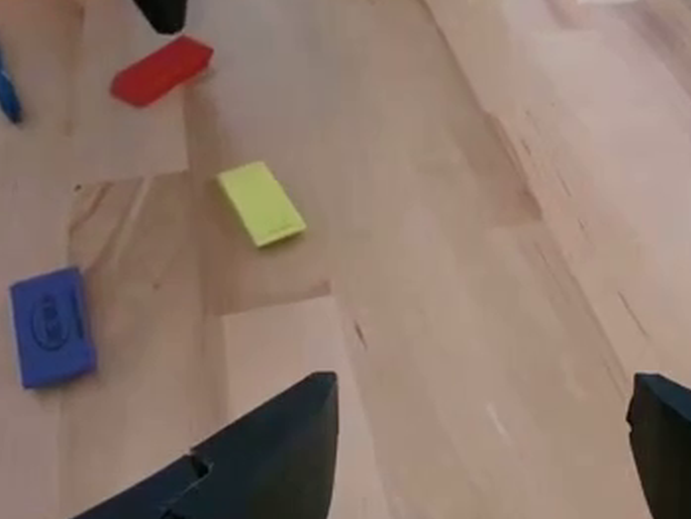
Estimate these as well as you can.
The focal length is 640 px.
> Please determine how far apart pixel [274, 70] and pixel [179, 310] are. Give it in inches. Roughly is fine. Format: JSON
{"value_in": 6}
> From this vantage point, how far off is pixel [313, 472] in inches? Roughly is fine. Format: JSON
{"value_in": 3}
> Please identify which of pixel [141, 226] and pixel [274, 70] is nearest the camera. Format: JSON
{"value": "pixel [141, 226]"}
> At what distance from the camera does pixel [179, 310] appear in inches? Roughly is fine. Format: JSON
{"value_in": 9}
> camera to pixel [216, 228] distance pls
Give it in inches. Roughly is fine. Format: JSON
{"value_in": 10}
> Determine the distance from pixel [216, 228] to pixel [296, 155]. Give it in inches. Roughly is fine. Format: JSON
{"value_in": 2}
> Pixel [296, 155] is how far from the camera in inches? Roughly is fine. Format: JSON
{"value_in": 11}
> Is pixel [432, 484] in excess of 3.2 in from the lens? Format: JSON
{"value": true}
